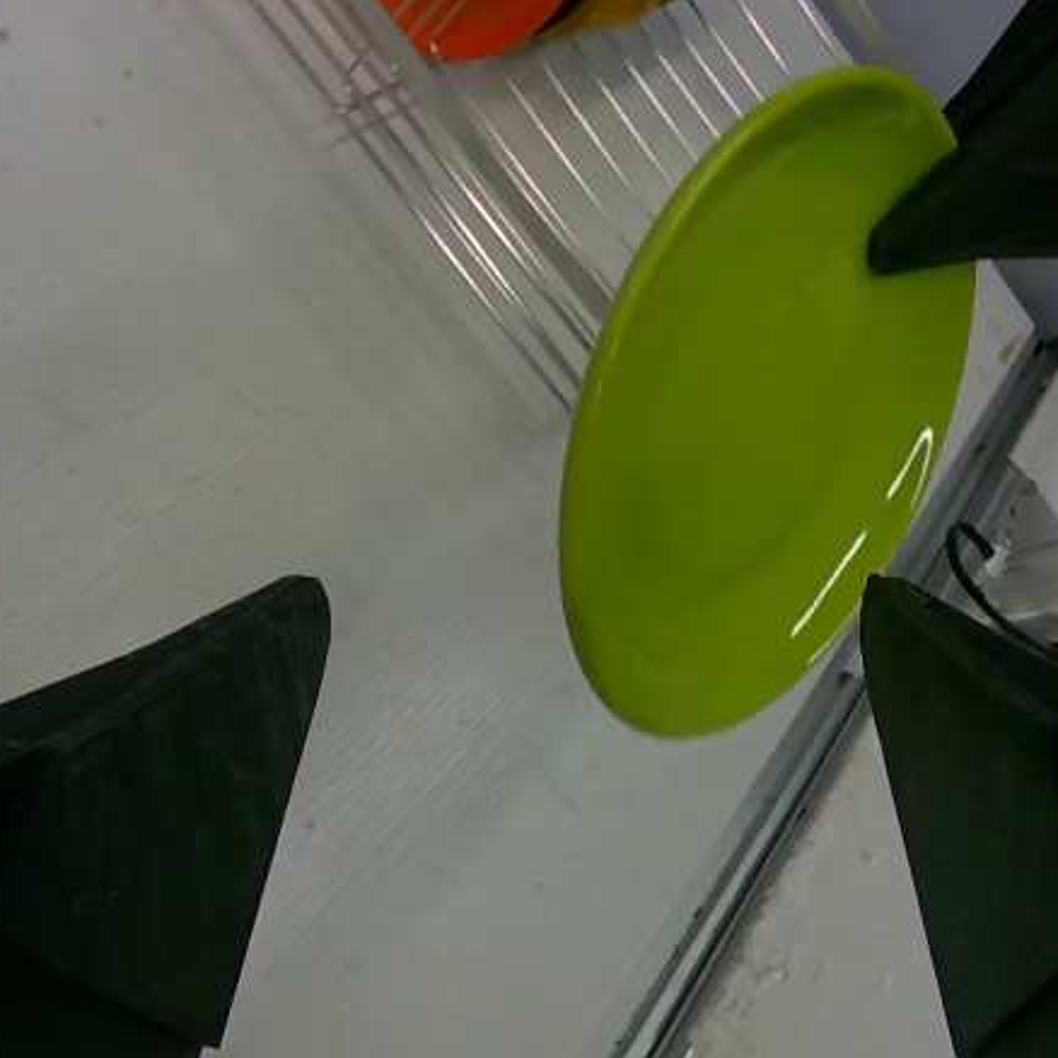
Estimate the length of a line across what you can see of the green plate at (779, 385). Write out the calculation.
True size ~ 14.2 cm
Edge pixels: (636, 729), (898, 76)
Size in pixels = sqrt((898 - 636)**2 + (729 - 76)**2) = 704 px
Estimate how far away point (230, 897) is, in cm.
11.3
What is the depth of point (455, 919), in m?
0.40
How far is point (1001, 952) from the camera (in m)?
0.09
